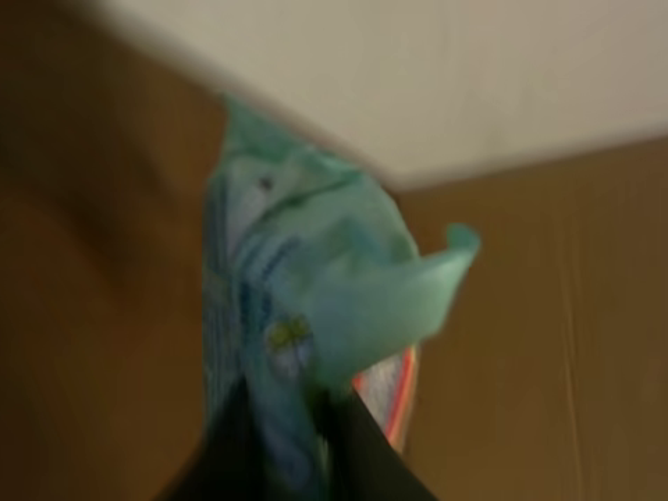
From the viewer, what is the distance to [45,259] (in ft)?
0.602

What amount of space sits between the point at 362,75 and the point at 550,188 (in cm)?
27.1

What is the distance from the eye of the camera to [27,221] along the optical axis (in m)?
0.178

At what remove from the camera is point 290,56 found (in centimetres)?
31.9

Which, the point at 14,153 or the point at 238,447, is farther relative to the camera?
the point at 14,153

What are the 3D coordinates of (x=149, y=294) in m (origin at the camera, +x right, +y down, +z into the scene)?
(-0.098, 0.023, 0.231)

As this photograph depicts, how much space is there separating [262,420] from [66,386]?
15.6cm

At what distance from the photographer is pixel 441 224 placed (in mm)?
556

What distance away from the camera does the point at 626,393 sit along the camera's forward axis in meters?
0.456

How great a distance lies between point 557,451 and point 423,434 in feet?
0.443

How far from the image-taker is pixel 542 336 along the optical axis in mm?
494

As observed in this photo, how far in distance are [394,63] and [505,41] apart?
81mm

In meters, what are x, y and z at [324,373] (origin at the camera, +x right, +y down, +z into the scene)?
(-0.002, 0.022, 0.083)

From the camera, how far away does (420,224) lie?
0.568m

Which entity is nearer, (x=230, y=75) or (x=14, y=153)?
(x=14, y=153)

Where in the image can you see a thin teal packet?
(312, 280)

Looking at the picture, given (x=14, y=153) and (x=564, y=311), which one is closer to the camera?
(x=14, y=153)

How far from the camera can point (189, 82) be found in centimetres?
27.7
